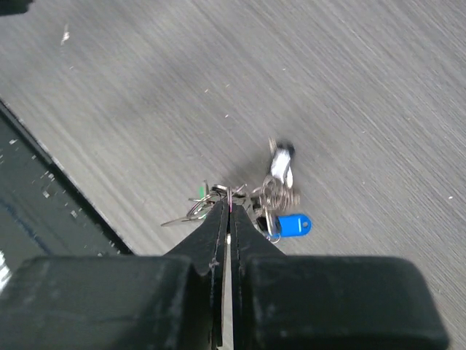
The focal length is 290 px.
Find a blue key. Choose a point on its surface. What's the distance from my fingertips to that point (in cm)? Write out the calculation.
Where the fingertips would meet: pixel (228, 209), depth ≈ 14.9 cm
Blue key: pixel (296, 225), depth ≈ 29.6 cm
Ahead = object depth - fingertip depth = 29.6 - 14.9 = 14.7 cm
Right of the fingertips ≈ 6.8 cm
Down from the fingertips ≈ 3.5 cm
Total distance = √(ahead² + right² + down²) = √(14.7² + 6.8² + 3.5²) = 16.6 cm
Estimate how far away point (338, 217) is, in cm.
29.8
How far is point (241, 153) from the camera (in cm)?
30.1
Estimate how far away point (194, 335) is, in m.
0.053
